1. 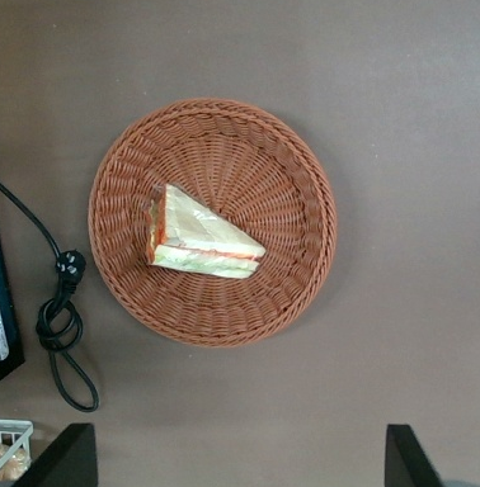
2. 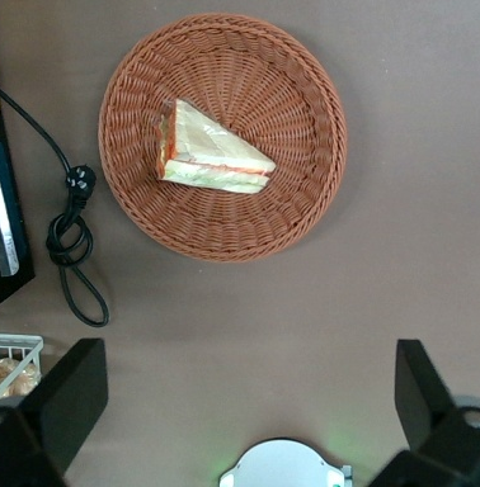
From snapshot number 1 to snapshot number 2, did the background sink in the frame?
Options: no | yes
no
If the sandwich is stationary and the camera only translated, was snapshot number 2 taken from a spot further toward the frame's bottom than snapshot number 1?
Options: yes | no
yes
